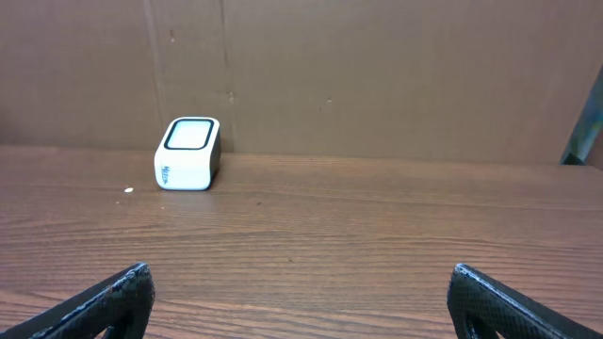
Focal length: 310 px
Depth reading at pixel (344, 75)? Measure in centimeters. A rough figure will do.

57

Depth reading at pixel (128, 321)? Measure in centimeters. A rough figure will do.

8

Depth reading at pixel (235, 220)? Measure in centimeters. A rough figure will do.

43

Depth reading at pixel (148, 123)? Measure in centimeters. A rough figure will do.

64

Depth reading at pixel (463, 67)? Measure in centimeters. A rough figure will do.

55

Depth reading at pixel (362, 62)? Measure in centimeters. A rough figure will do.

56

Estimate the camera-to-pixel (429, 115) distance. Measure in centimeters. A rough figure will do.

59

